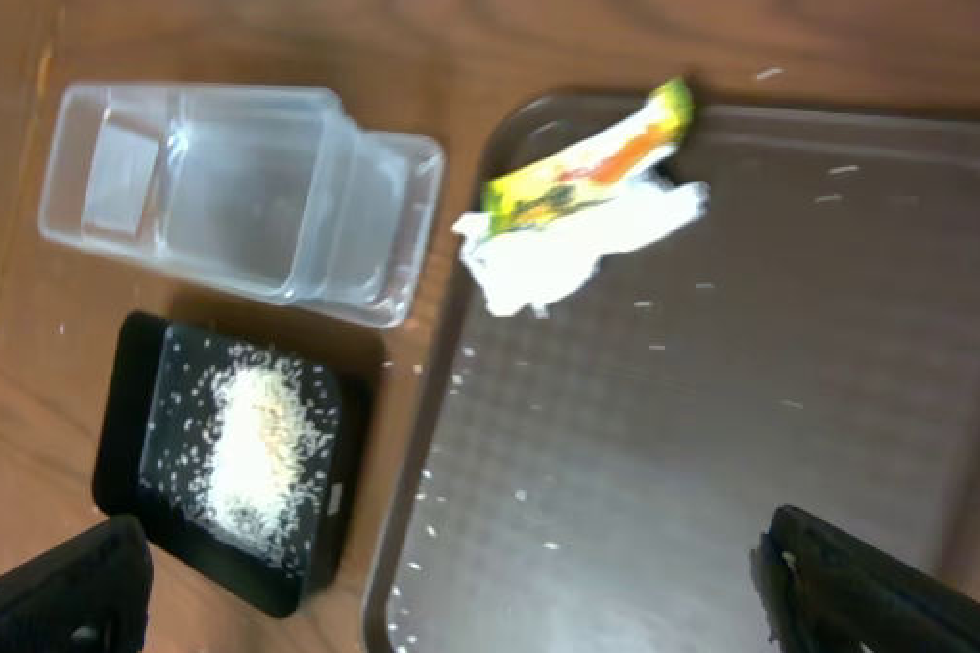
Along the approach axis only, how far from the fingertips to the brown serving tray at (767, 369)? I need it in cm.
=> 22.2
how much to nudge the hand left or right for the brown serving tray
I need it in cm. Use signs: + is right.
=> +17.0
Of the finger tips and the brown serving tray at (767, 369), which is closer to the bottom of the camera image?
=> the finger tips
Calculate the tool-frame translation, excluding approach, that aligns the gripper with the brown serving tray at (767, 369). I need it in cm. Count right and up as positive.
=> [+17.0, -8.0]
